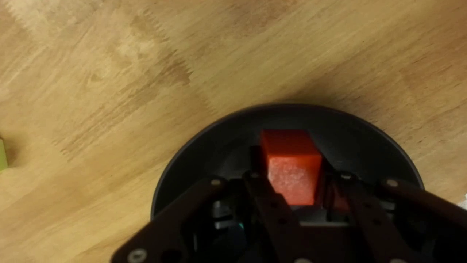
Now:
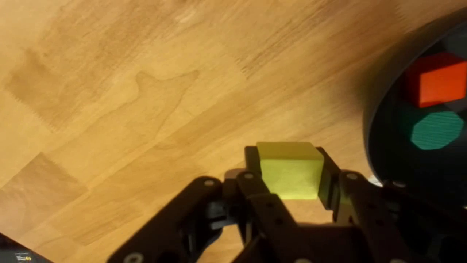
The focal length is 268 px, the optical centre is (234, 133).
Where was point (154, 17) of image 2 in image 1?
out of view
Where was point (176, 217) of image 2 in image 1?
on the gripper
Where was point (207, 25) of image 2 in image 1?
[16, 103]
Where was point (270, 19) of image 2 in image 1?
[82, 103]
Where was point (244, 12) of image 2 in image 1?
[54, 94]
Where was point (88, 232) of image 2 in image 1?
out of view
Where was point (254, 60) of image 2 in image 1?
[73, 143]
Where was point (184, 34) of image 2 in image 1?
out of view
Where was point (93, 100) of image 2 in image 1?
out of view
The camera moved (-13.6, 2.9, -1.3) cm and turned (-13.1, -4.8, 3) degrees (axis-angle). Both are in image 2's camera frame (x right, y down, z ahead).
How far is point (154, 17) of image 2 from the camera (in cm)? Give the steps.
Same point in image 1: out of view, so can't triangulate
Depth by eye: about 23.3 cm
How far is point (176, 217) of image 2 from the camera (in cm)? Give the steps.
Same point in image 1: it moves with the camera, so can't triangulate
Depth by eye: about 9.6 cm
